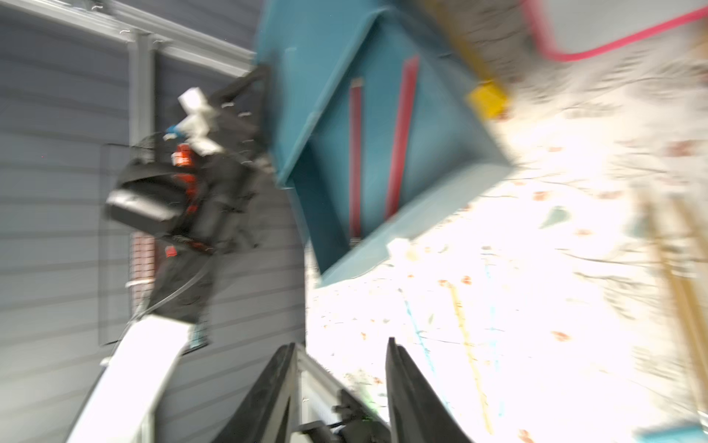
Taking the surface at x=229, y=163 as the reference, how far behind it is the surface at x=363, y=411 in depth? Roughly is fine. 19 cm.
How far off is the surface at x=211, y=54 from the surface at x=84, y=58? Roughly is fine. 23 cm.
Pick the farther one: the surface at x=84, y=58 or the surface at x=211, y=54. The surface at x=211, y=54.
Is the surface at x=623, y=280 at less than 40 cm from the camera? (Y/N) Y.
Is the surface at x=493, y=177 nearer the camera than the surface at x=114, y=166 is? (Y/N) Y.
